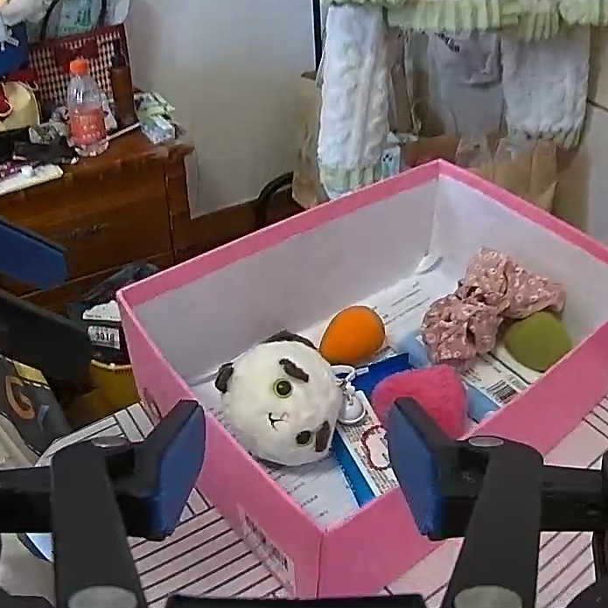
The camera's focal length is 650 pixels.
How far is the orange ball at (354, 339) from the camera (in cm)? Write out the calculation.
Physical span ≈ 4.0 cm
Edge pixels: (333, 318), (372, 357)
Span in the image = √((372 − 333)² + (357 − 318)²) = 55 px
Depth = focal length × physical span ÷ span in the image = 650 × 4.0 ÷ 55 = 47.3 cm
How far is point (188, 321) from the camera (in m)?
0.428
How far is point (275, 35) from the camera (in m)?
1.552
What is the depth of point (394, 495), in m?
0.271
